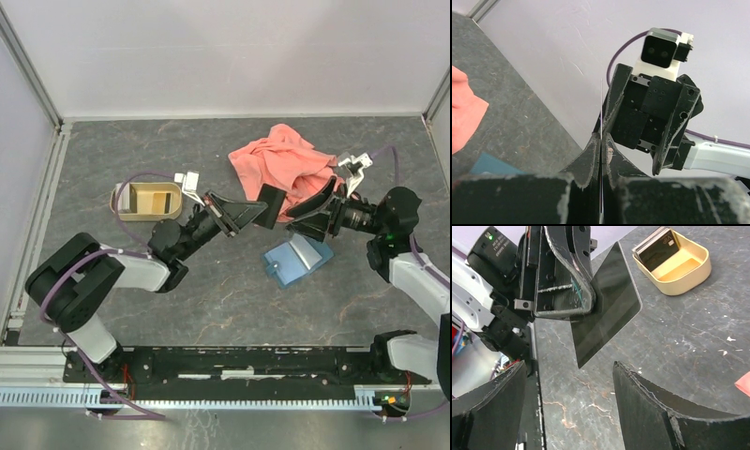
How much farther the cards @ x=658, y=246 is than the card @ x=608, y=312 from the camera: 0.377 m.
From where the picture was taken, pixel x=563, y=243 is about 0.215 m away.
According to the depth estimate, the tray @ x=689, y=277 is 0.445 m from the camera.
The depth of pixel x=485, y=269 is 0.280 m.
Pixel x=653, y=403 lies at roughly 0.084 m from the camera.
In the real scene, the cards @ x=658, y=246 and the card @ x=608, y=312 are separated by 0.436 m, point to point.
